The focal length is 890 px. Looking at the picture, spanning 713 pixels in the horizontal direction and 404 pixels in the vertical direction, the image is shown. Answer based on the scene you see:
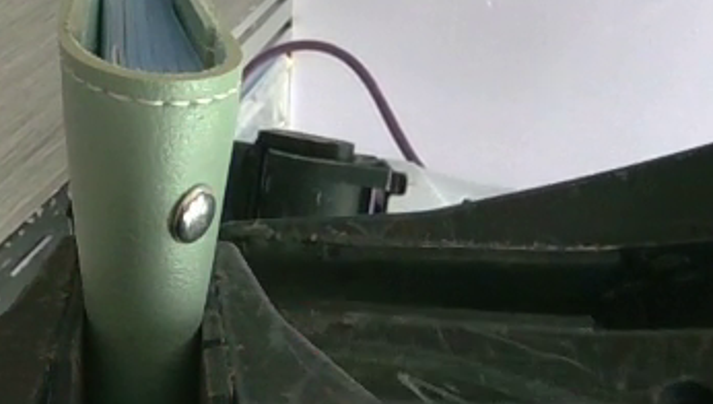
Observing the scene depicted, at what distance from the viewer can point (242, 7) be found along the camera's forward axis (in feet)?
2.242

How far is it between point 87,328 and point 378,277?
0.085 m

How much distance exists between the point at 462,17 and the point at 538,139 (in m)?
0.128

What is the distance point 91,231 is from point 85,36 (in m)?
0.022

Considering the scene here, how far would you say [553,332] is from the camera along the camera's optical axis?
0.166 meters

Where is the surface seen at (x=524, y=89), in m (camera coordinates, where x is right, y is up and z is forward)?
(0.136, 0.096, 0.800)

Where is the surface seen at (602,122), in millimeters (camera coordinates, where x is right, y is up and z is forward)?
(197, 68, 799)

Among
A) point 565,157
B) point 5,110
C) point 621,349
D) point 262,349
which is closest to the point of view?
point 262,349

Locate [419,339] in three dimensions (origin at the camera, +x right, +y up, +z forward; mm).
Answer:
(10, -23, 162)

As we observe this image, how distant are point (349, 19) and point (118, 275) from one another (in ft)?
2.366

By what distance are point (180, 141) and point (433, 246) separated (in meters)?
0.092

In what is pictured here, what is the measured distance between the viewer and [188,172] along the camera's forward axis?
0.094 metres

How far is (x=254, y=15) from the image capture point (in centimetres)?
71.3

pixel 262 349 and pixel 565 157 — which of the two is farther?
pixel 565 157

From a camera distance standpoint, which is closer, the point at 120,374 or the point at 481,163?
the point at 120,374

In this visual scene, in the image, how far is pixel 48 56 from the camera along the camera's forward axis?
0.410 metres

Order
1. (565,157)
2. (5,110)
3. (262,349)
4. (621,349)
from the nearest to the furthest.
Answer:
(262,349) < (621,349) < (5,110) < (565,157)

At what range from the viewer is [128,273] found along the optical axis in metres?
0.098

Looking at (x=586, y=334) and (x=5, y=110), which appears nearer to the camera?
(x=586, y=334)

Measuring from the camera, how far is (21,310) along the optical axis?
3.92 inches

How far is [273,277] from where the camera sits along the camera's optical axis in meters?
0.171

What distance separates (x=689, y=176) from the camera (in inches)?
7.27
